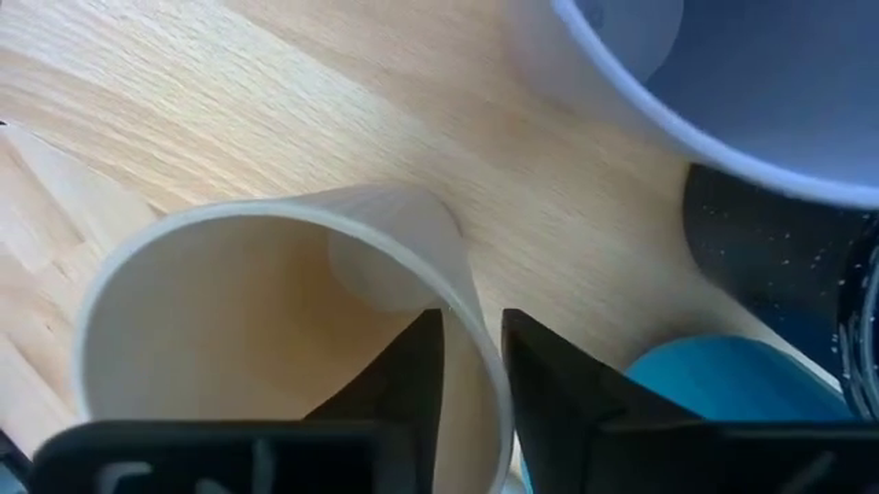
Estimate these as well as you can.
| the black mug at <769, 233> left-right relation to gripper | Right. |
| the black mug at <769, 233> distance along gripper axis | 0.013 m. |
